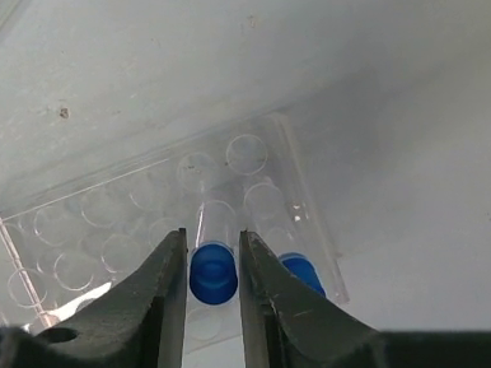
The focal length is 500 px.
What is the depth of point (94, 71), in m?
0.204
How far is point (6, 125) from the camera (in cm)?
20.8
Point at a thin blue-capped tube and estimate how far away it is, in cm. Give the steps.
Location: (214, 273)
Endpoints: (193, 252), (232, 252)
Size in the image = 232 - 193 = 39 px
Physical size ≈ 1.0 cm
Depth = focal length × physical size / size in the image = 500 × 1.0 / 39 = 12.8 cm
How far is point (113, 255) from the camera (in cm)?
21.9
